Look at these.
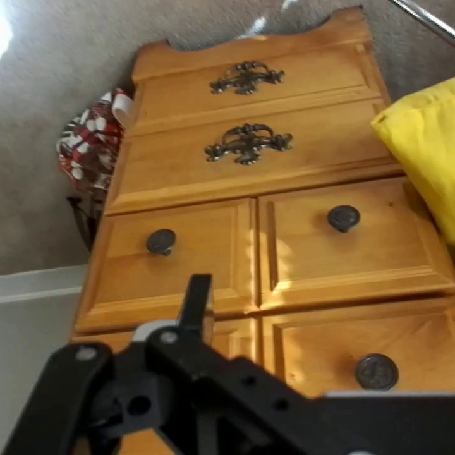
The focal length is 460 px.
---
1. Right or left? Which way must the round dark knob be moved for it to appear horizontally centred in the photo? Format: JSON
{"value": "left"}
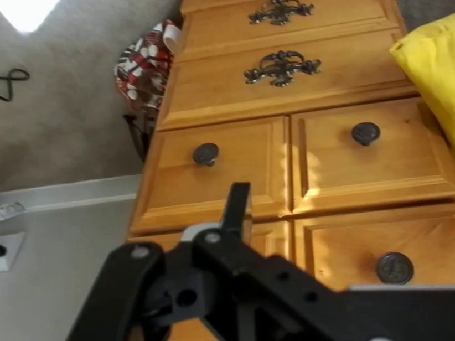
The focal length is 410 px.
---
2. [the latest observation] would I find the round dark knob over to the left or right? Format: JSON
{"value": "right"}
